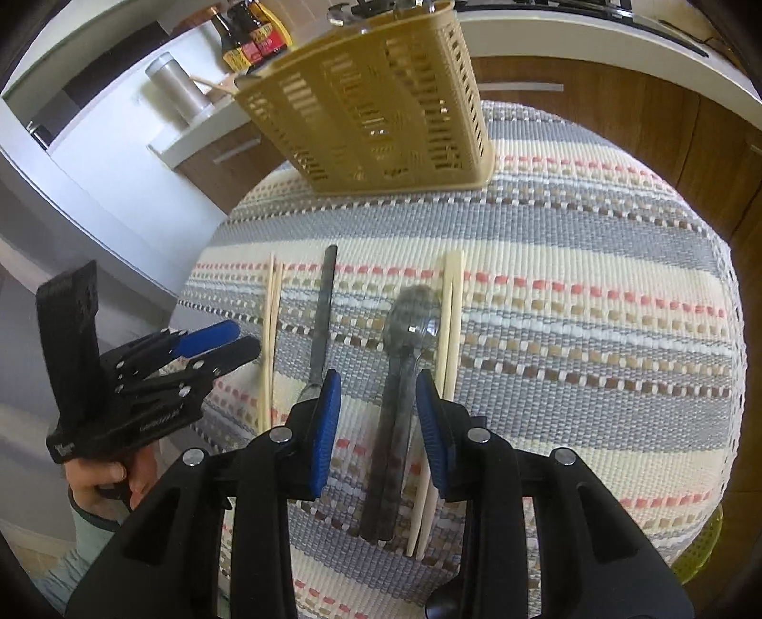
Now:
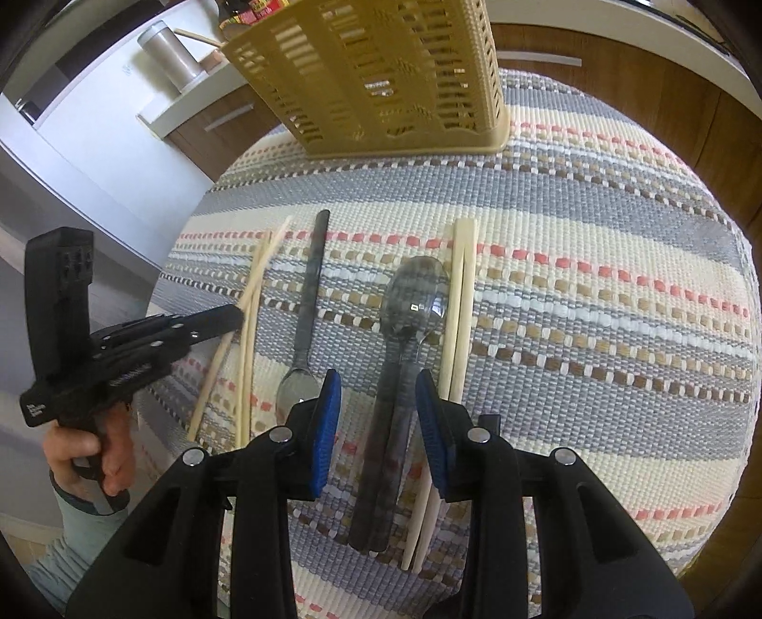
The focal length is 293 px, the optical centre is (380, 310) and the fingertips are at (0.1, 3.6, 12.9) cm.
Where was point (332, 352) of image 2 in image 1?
[343, 369]
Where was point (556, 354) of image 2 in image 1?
[533, 363]
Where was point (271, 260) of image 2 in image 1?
[286, 290]
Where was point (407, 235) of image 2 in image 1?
[405, 267]
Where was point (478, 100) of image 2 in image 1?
[463, 143]
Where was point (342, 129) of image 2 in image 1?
[345, 170]
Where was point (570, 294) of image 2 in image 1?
[545, 311]
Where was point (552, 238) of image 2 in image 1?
[530, 263]
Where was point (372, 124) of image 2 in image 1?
[371, 166]
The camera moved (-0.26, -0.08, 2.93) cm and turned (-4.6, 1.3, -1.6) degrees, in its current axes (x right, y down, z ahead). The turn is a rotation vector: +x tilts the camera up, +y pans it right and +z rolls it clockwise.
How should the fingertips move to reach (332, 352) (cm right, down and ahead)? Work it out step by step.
Same point in image 1: (343, 369)
Lens distortion: small
With the camera's turn undone = (343, 369) rotated by (4.6, -1.3, 1.6) degrees = (335, 344)
Parallax in y = 344 - 352 = -8 px, too small to triangulate
Depth ~ 16.6 cm
Right of the camera = (x - centre x) * depth / focal length = (332 - 380) * 16.6 / 293 = -2.7 cm
Down from the camera = (y - centre y) * depth / focal length = (352 - 310) * 16.6 / 293 = 2.4 cm
From the fingertips = (right, down, depth) - fingertips = (-2.7, 2.4, 16.6) - (0.1, 3.6, 12.9) = (-2.8, -1.2, 3.7) cm
Is that point where the fingertips would close? no
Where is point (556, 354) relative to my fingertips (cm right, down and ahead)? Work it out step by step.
Same point in image 1: (533, 363)
Lens distortion: too large to triangulate
Depth ~ 12.2 cm
Right of the camera ~ 8.5 cm
Down from the camera ~ 2.1 cm
From the fingertips = (right, down, depth) - fingertips = (8.5, 2.1, 12.2) - (0.1, 3.6, 12.9) = (8.4, -1.5, -0.7) cm
Is that point where the fingertips would close? no
